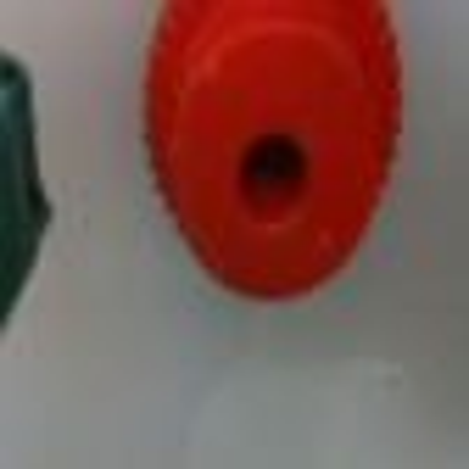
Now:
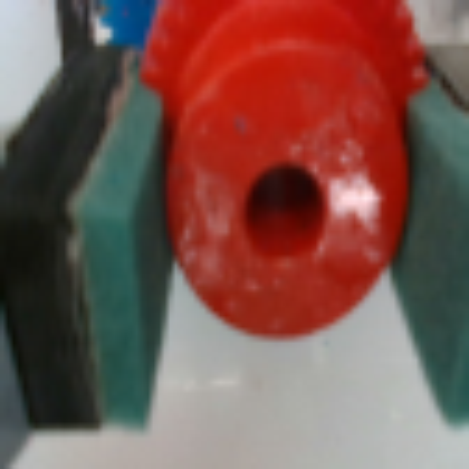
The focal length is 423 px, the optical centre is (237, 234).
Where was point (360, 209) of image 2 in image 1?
moved
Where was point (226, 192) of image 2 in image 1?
moved
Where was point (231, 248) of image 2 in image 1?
moved
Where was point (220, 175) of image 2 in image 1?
moved
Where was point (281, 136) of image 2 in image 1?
moved
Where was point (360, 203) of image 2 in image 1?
moved
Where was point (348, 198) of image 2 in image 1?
moved
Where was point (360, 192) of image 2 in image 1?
moved
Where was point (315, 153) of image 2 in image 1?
moved
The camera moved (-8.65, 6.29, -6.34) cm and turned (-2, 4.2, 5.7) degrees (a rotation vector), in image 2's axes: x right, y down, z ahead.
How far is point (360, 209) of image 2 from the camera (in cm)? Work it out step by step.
Same point in image 1: it moved, so can't triangulate
Estimated depth ≈ 8.9 cm
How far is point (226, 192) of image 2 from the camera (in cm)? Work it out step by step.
Same point in image 1: it moved, so can't triangulate
Estimated depth ≈ 8.9 cm
